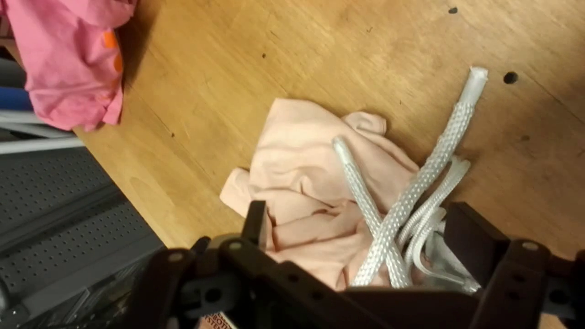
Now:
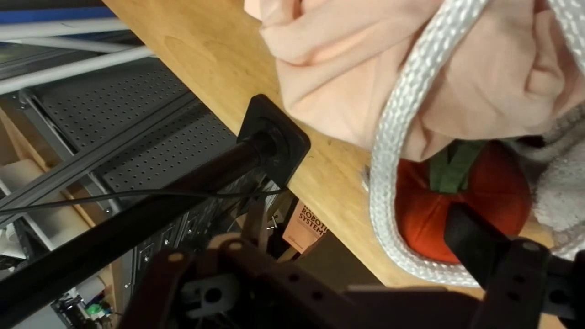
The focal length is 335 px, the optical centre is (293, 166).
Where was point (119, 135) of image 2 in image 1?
[27, 223]
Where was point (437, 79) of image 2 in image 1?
hidden
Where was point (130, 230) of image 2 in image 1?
out of view
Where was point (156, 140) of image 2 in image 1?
[62, 227]
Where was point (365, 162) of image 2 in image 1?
hidden
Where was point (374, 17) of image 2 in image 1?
[293, 254]
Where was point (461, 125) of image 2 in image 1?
hidden
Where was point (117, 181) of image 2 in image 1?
[8, 270]
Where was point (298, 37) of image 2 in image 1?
hidden
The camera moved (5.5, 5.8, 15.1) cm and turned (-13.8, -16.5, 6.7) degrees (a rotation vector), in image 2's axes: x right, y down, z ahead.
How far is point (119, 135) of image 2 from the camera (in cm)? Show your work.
Same point in image 1: (27, 223)
Lens distortion: small
Corrected for the turn = (27, 223) rotated by (13.8, 16.5, -6.7) degrees = (164, 159)
Shift in x = 164 − 119 = 45 px
Pixels from centre = 164 − 293 = -129 px
Depth = (focal length × move right − pixels from centre × move ahead) ÷ shift = (335 × 5.5 − (-129) × 15.1) ÷ 45 = (1842.5 − (-1947.9)) ÷ 45 = 3790.4 ÷ 45 = 84.2 cm
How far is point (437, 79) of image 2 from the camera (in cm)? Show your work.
Same point in image 1: hidden, so can't triangulate
Depth by eye ≈ 13.6 cm
